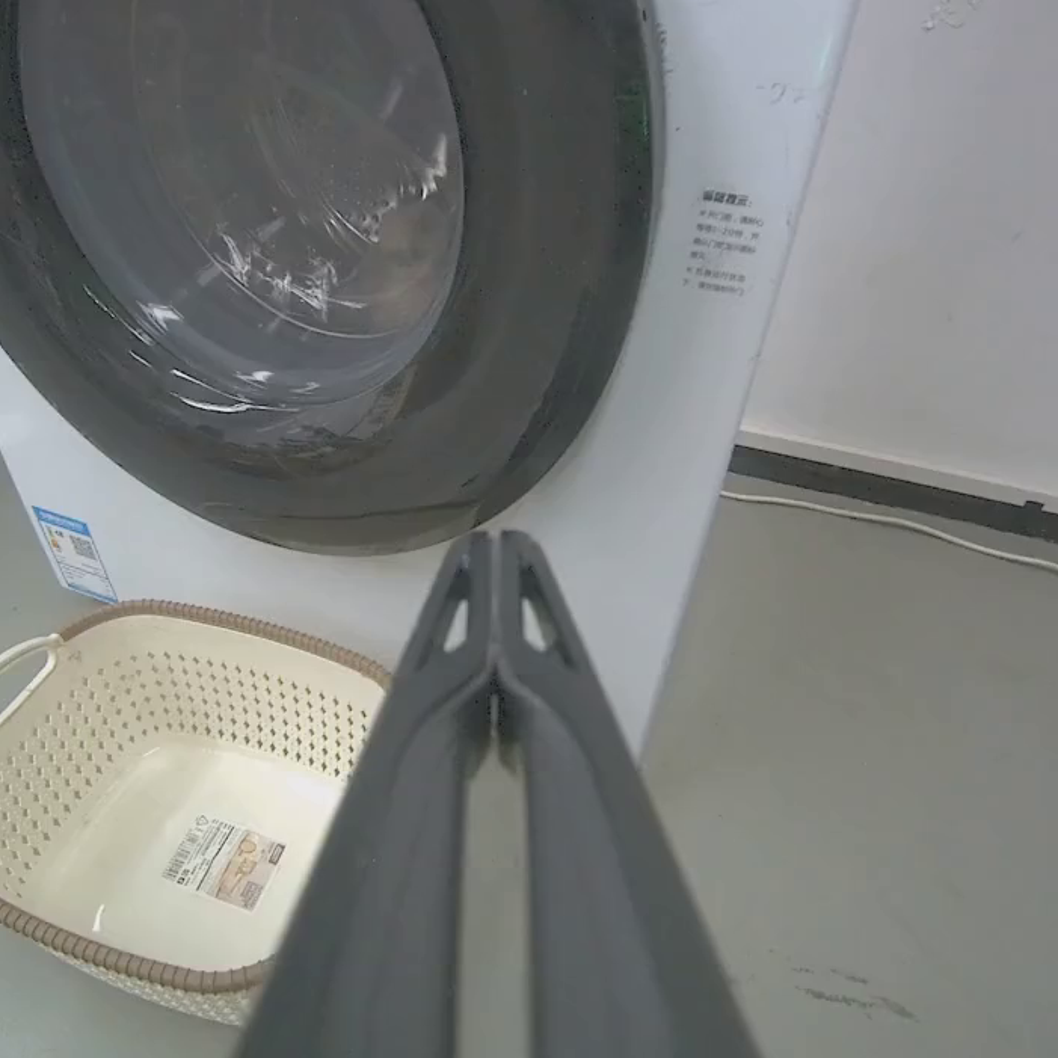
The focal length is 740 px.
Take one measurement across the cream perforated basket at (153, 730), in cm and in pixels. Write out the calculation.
Actual size ≈ 25.4 cm
Edge pixels: (58, 954), (205, 610)
Apparent size = sqrt((205 - 58)^2 + (954 - 610)^2) = 374 px
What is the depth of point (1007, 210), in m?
0.735
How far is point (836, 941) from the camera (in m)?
0.547
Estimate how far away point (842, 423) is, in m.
0.926
